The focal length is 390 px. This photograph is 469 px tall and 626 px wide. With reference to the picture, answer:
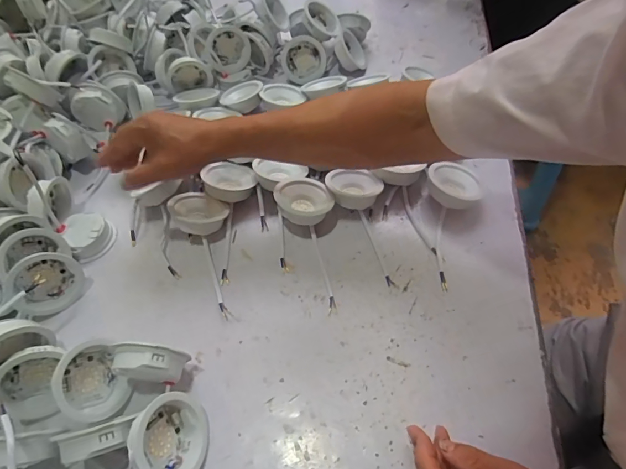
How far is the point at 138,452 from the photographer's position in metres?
0.312

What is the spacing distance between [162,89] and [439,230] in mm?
508

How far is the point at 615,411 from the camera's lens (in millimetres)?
330

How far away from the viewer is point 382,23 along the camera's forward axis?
74.4 centimetres

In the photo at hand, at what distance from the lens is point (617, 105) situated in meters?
0.239

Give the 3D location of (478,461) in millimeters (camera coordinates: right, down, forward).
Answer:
(123, 170, 293)

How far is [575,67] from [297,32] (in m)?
0.533

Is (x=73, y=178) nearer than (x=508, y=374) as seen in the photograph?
No

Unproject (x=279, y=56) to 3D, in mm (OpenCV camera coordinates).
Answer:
(-55, -295, 649)

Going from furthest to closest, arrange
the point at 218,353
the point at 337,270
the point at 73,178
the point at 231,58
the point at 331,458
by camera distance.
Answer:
the point at 231,58
the point at 73,178
the point at 337,270
the point at 218,353
the point at 331,458

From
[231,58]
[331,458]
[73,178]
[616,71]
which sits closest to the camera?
[616,71]

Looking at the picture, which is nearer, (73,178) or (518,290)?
(518,290)

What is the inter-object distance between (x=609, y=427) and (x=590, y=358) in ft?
0.586

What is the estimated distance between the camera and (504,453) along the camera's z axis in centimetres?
34.0

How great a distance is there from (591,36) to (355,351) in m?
0.315

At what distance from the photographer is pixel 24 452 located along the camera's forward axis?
0.317m

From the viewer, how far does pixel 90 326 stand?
16.89 inches

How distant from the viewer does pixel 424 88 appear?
36.2 centimetres

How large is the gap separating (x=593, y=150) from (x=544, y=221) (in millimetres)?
1204

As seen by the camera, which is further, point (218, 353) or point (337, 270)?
point (337, 270)

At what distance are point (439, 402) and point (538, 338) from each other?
0.123 metres

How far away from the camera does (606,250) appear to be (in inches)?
49.92

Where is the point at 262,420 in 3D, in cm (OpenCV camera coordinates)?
(-4.7, 17.5, 36.9)
